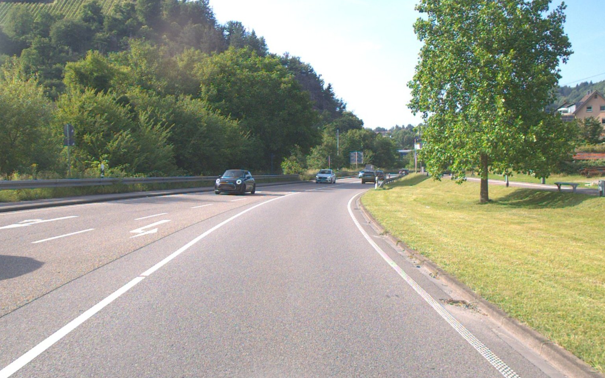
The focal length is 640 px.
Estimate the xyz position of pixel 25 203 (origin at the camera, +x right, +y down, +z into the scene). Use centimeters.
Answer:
(-975, 47, 2225)

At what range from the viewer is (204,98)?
57097 millimetres

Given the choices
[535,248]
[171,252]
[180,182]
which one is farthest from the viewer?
[180,182]

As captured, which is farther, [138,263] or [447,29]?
[447,29]

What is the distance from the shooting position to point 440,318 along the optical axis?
6780mm

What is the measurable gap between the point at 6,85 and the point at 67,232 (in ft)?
61.3

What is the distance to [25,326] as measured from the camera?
601 centimetres

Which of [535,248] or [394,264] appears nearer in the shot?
[394,264]

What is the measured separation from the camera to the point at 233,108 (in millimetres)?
63208

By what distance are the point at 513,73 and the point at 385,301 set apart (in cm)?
2282

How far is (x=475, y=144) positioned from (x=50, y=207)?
17.9 m

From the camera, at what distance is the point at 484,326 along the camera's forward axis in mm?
6505

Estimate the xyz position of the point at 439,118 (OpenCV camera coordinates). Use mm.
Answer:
(6553, -3226, 30637)

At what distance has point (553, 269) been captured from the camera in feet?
33.0

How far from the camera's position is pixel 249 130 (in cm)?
5507

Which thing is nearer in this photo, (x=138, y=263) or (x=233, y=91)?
(x=138, y=263)

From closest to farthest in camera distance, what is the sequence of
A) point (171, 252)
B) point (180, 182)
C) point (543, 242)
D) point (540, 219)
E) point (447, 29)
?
point (171, 252) → point (543, 242) → point (540, 219) → point (447, 29) → point (180, 182)

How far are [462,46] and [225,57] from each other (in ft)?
136

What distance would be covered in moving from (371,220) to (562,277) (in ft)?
37.1

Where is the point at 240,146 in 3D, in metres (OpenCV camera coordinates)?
(-5.69, -3.73, 58.17)

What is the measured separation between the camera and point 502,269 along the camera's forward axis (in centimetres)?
949

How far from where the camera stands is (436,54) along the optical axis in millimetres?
30587

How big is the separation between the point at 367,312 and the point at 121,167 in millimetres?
25455
